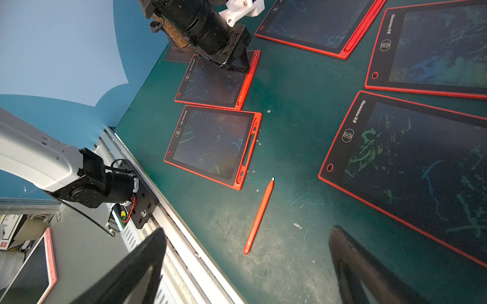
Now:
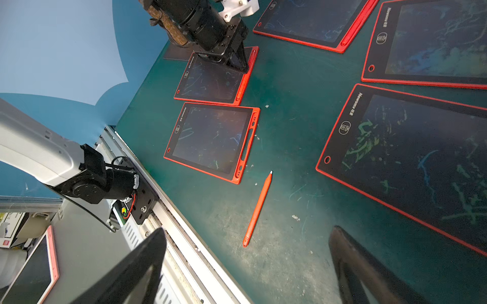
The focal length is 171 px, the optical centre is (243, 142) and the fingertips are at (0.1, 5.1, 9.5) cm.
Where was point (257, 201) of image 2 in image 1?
[259, 208]
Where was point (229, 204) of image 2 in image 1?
[230, 210]
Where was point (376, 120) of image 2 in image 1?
[380, 128]
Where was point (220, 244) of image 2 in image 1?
[221, 251]
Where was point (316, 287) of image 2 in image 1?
[319, 297]
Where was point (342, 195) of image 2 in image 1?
[345, 204]
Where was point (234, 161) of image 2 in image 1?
[235, 166]
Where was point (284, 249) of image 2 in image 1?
[286, 258]
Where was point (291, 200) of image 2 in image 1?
[293, 208]
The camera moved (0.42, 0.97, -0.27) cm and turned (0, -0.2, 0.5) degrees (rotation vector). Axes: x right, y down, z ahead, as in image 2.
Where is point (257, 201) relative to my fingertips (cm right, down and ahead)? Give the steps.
Same point in image 1: (259, 208)
Lens distortion: small
With the camera's turn undone = (259, 208) rotated by (0, 0.2, -0.5) degrees = (260, 208)
Shift in y = 208 − 201 = 7 px, too small to triangulate
Depth ≈ 28.8 cm
Right of the camera ≈ 2.4 cm
Down from the camera ≈ 9.3 cm
From the fingertips = (right, down, depth) − fingertips = (2.4, 9.3, 28.8) − (0.1, 5.1, 9.5) = (2.3, 4.2, 19.3) cm
If I closed now, would that point be between the fingertips? no
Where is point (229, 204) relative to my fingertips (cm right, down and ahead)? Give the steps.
Same point in image 1: (230, 210)
Lens distortion: small
With the camera's turn undone = (230, 210) rotated by (0, 0.2, -0.5) degrees = (231, 210)
Shift in y = 210 − 204 = 6 px, too small to triangulate
Depth ≈ 31.0 cm
Right of the camera ≈ -2.6 cm
Down from the camera ≈ 10.5 cm
From the fingertips = (right, down, depth) − fingertips = (-2.6, 10.5, 31.0) − (0.1, 5.1, 9.5) = (-2.7, 5.4, 21.5) cm
If I closed now, would that point be between the fingertips? no
